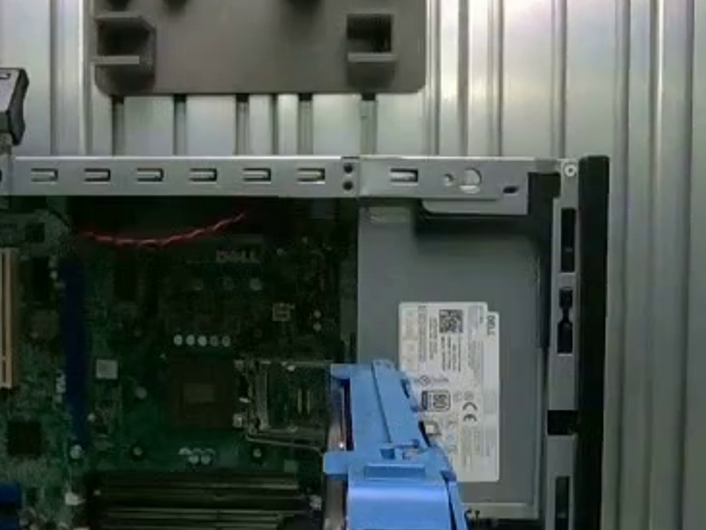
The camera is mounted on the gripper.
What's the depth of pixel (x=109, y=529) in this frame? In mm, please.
466 mm

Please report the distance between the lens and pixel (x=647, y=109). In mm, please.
484 mm

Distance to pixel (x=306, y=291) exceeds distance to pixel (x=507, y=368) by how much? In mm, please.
136 mm

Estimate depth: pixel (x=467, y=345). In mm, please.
328 mm

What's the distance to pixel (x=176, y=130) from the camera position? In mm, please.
481 mm

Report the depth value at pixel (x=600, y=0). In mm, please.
482 mm

